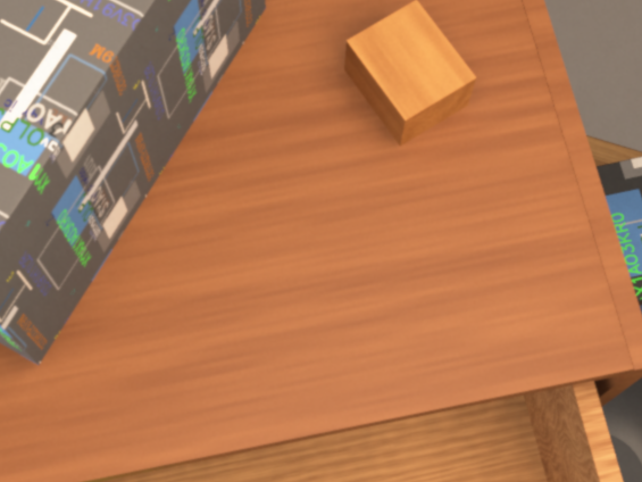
The z-distance from the camera to the block at pixel <408, 72> is 41.3 centimetres.
The estimated depth of point <34, 148> from the camera is 32.0 centimetres.
Measured from the camera, point <277, 348> is 40.4 centimetres away.
From the lens, point <248, 251> is about 41.5 centimetres away.
The distance from the camera to point <114, 256> is 41.4 centimetres.
From the look of it, point <444, 298> is 41.1 centimetres from the camera.
The distance from the camera to point <351, 237> is 41.7 centimetres.
